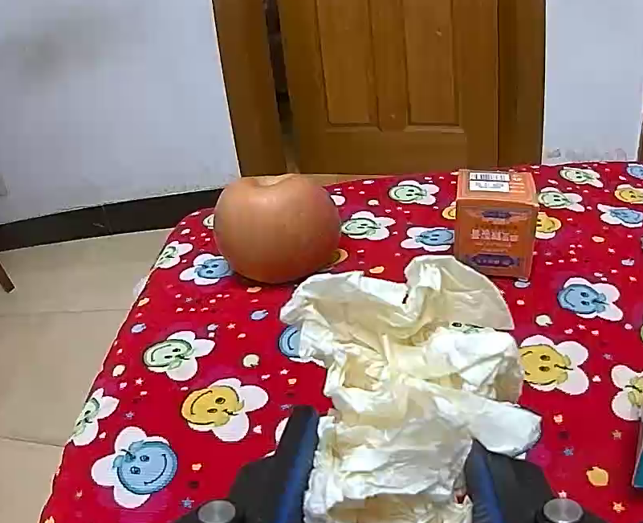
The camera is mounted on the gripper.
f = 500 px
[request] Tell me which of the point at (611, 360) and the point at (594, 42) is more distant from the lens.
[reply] the point at (594, 42)
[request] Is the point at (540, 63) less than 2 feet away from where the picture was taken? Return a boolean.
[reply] false
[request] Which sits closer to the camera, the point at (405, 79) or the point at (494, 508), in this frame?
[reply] the point at (494, 508)
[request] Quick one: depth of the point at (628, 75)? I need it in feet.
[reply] 4.1 feet
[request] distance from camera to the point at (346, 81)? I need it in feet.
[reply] 5.7 feet
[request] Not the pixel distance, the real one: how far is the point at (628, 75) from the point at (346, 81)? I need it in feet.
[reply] 3.2 feet
